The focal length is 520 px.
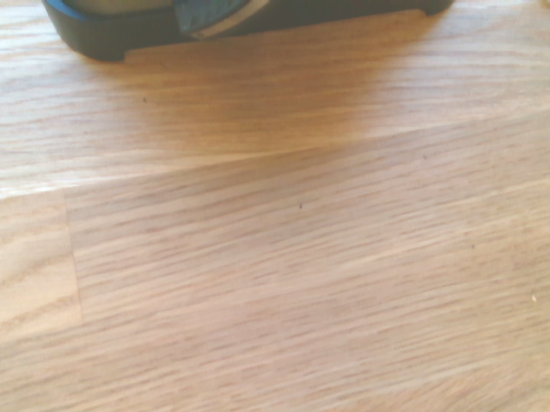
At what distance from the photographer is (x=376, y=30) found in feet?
0.73

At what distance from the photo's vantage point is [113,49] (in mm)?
199

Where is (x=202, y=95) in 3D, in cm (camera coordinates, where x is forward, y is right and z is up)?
(20.7, -2.9, 4.4)

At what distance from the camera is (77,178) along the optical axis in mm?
195

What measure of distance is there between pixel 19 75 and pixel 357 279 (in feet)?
0.49

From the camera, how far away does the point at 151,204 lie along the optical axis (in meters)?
0.20

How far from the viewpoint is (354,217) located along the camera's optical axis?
0.684ft

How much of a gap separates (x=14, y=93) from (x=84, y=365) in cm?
10.4

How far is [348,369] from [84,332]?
0.10 m

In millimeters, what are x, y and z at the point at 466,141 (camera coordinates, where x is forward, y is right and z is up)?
(222, 81, 28)

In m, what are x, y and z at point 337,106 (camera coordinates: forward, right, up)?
(0.216, 0.026, 0.042)

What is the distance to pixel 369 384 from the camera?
7.80 inches

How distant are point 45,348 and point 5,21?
12.4 cm

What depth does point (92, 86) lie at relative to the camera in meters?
0.20

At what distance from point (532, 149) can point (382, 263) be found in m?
0.09

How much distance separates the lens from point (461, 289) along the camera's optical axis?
0.690 feet

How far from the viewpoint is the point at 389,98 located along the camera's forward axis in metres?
0.22

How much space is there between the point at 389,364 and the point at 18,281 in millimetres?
140
